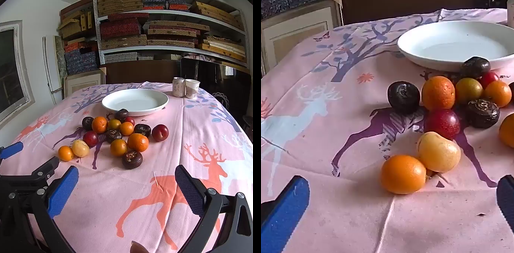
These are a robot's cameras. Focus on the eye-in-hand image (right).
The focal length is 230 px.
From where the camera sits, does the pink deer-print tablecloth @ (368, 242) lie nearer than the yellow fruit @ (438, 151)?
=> yep
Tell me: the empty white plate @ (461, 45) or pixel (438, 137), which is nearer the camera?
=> Pixel (438, 137) sits closer.
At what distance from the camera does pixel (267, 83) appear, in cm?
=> I'd estimate 46.8 centimetres.
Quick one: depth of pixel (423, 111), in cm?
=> Somewhere near 30.0 centimetres.
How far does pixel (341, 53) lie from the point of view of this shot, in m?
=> About 0.539 metres from the camera.
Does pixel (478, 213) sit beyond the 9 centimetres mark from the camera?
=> yep
